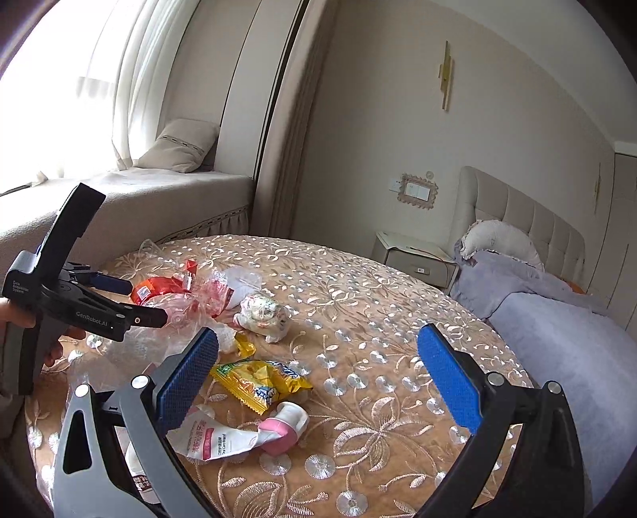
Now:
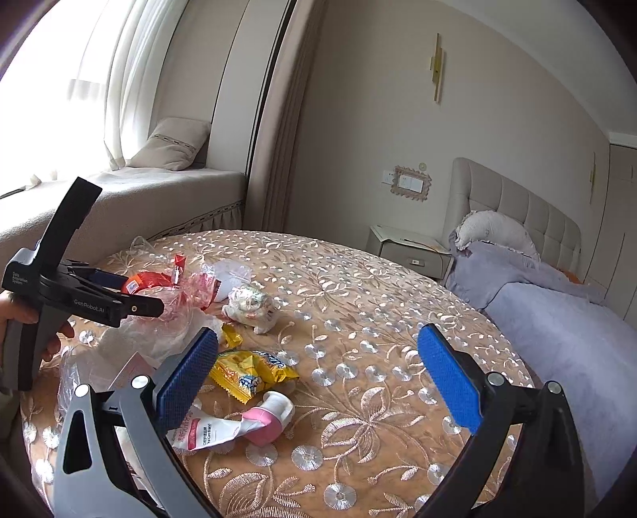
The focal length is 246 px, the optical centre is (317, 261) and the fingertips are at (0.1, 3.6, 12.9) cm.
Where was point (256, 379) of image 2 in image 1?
[271, 389]
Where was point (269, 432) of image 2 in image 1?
[283, 441]
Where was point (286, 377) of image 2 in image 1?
[301, 388]
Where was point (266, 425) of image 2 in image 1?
[283, 436]
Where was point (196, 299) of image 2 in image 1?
[207, 307]
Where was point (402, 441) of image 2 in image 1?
[411, 450]
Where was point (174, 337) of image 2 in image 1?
[187, 345]
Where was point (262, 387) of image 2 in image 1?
[276, 398]
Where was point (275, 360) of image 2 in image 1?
[289, 370]
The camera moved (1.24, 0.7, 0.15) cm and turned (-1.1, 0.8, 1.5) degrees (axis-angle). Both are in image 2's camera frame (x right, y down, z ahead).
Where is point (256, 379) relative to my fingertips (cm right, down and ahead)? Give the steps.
Match in image 1: (271, 389)
Lens distortion: too large to triangulate
Depth ≈ 17.9 cm
Right of the camera ≈ -5.0 cm
Down from the camera ≈ 9.5 cm
From the fingertips = (right, down, depth) - fingertips = (-5.0, 9.5, 17.9) - (0.1, 3.6, 12.9) = (-5.1, 5.9, 5.0) cm
Is that point where the fingertips would close? no
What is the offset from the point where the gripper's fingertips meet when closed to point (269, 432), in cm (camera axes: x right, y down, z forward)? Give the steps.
Match in image 1: (283, 441)
Lens distortion: too large to triangulate
Depth ≈ 14.3 cm
Right of the camera ≈ -3.5 cm
Down from the camera ≈ 12.3 cm
From the fingertips = (right, down, depth) - fingertips = (-3.5, 12.3, 14.3) - (0.1, 3.6, 12.9) = (-3.6, 8.7, 1.4) cm
Is that point where the fingertips would close? no
